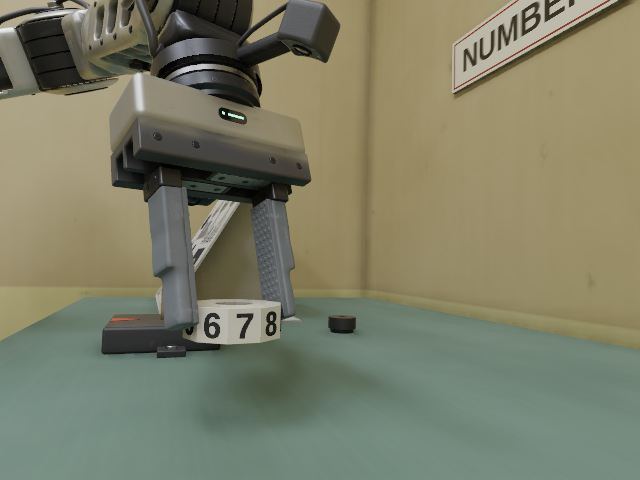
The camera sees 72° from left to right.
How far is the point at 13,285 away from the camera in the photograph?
91.3 cm

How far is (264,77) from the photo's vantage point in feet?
3.660

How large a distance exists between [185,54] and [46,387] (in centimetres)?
22.8

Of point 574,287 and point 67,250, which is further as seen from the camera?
point 67,250

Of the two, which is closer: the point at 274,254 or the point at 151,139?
the point at 151,139

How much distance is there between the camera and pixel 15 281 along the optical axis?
91.4 cm

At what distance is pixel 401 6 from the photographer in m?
1.067

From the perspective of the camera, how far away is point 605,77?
0.561 metres

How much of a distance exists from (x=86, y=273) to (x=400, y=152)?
759 millimetres

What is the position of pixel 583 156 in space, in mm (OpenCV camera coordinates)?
(351, -111, 585)

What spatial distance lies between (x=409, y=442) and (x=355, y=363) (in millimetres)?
168

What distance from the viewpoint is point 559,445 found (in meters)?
0.216

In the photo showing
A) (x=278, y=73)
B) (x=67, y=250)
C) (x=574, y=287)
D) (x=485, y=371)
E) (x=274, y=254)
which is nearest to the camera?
(x=274, y=254)

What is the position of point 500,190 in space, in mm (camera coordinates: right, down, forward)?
(298, -82, 726)

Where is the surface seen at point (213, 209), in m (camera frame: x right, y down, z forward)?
(-0.236, -0.067, 0.972)

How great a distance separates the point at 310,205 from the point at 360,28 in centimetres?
51.9

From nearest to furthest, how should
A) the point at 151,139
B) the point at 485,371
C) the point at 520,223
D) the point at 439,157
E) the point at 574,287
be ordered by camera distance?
1. the point at 151,139
2. the point at 485,371
3. the point at 574,287
4. the point at 520,223
5. the point at 439,157

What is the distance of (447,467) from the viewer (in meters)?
0.189

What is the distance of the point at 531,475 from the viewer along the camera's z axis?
184mm

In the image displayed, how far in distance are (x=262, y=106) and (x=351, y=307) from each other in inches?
22.32

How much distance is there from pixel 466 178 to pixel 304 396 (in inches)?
24.91

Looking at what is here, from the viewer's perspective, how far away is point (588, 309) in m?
0.568
